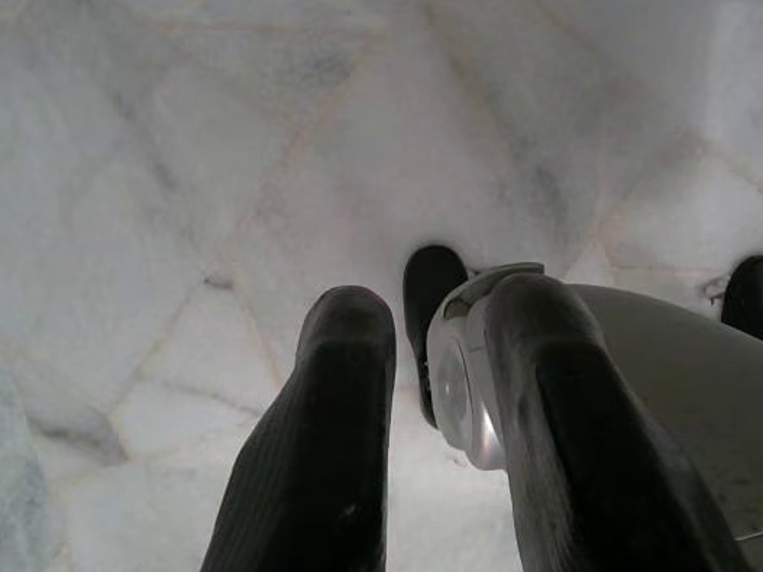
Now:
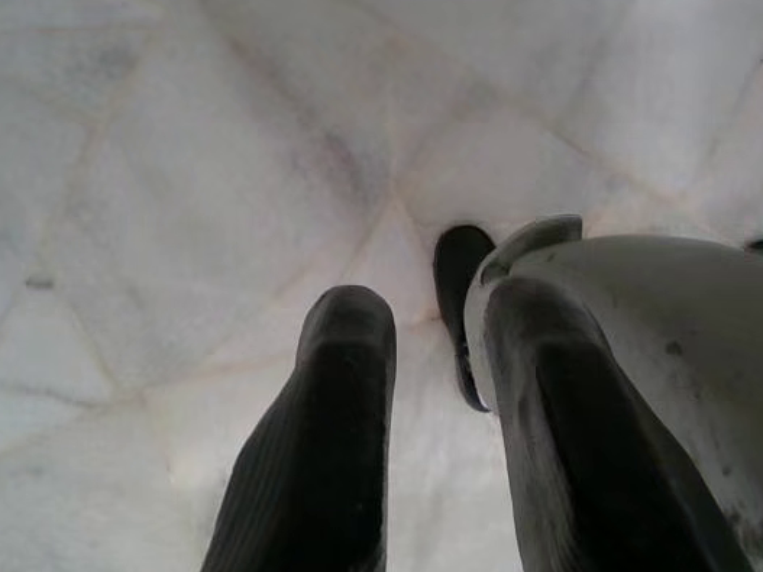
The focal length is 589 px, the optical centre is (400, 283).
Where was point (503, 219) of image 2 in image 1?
[697, 269]
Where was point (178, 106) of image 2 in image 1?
[389, 121]
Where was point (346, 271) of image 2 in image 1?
hidden
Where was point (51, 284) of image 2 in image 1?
[230, 285]
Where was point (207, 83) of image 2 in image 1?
[422, 101]
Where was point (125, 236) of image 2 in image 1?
[315, 246]
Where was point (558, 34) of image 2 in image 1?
out of view
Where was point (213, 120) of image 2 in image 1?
[423, 140]
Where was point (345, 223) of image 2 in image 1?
[542, 257]
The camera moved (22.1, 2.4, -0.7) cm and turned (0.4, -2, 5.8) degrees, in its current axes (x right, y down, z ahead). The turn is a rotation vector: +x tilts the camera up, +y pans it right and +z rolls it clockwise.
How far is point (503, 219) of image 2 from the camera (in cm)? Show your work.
Same point in image 1: (697, 269)
Lens distortion: small
With the camera's turn undone = (697, 269) rotated by (-0.4, 2, -5.8) degrees = (720, 241)
Disparity in x = 720 - 503 = 217 px
Pixels from centre = 720 - 400 = 320 px
Depth = (focal length × move right - pixels from centre × move ahead) / disparity = (589 × 22.1 - 320 × (-0.7)) / 217 = (13016.9 - (-224)) / 217 = 13240.9 / 217 = 61.0 cm
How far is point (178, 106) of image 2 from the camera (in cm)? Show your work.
Same point in image 1: (389, 121)
Lens distortion: small
With the camera's turn undone = (389, 121) rotated by (-0.4, 2, -5.8) degrees = (393, 126)
Disparity in x = 393 - 178 = 215 px
Pixels from centre = 393 - 400 = -7 px
Depth = (focal length × move right - pixels from centre × move ahead) / disparity = (589 × 22.1 - (-7) × (-0.7)) / 215 = (13016.9 - 4.9) / 215 = 13012 / 215 = 60.5 cm
